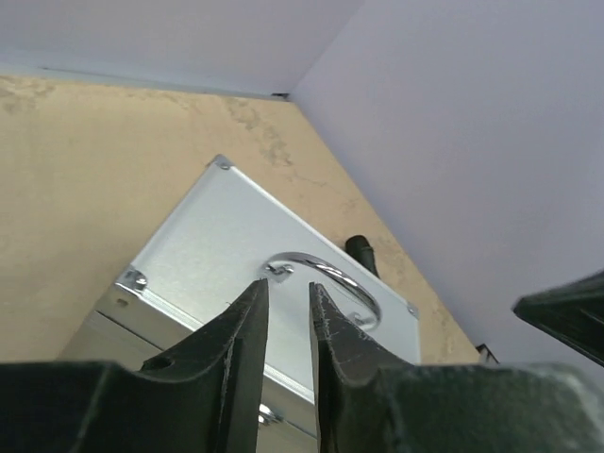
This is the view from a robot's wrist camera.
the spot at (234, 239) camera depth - 10.5 in
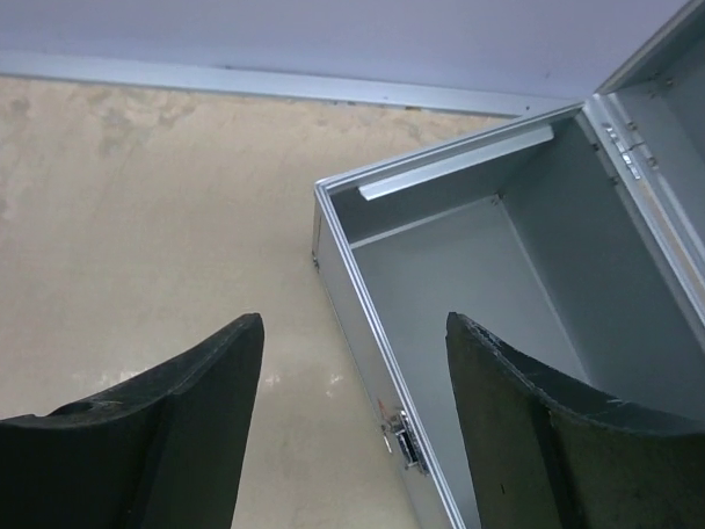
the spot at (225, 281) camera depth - 12.5 in
